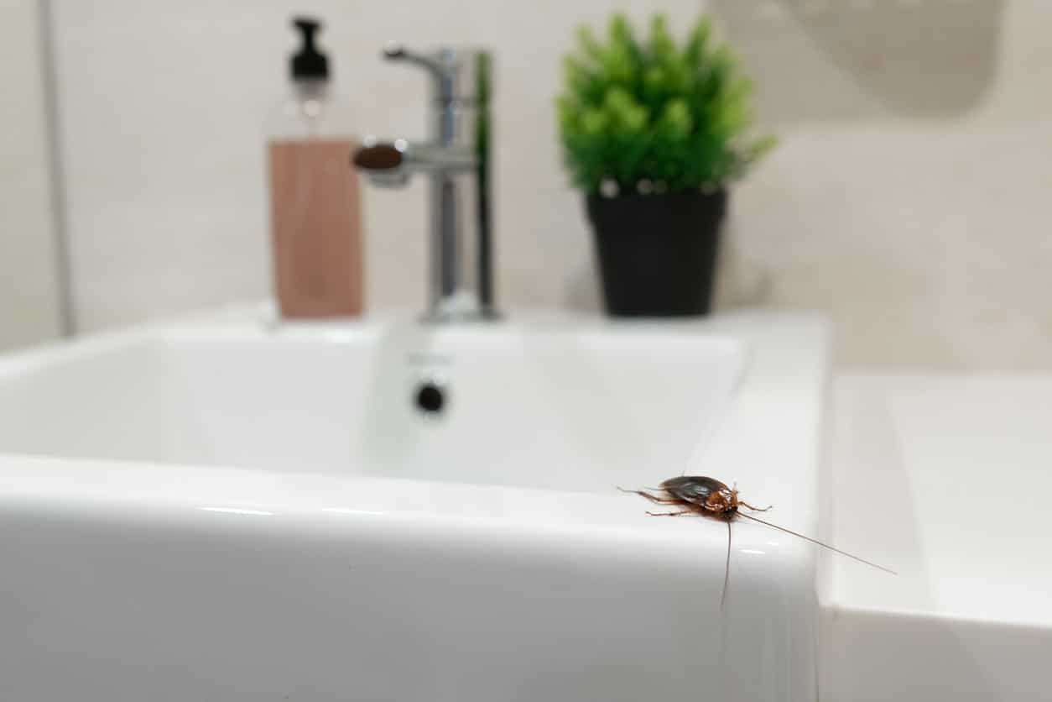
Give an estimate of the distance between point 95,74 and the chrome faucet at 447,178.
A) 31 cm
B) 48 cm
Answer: A
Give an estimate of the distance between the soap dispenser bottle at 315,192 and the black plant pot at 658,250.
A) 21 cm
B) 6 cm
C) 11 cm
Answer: A
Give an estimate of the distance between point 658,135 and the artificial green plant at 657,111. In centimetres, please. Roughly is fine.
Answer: 2 cm
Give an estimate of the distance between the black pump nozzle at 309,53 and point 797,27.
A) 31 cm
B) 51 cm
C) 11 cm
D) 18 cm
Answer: A
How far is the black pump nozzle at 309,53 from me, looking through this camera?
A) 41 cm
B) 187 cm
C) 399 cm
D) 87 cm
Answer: D
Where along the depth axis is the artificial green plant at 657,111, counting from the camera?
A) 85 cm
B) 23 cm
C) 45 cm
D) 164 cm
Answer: A
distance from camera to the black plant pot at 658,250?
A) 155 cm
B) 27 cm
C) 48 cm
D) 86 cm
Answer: D
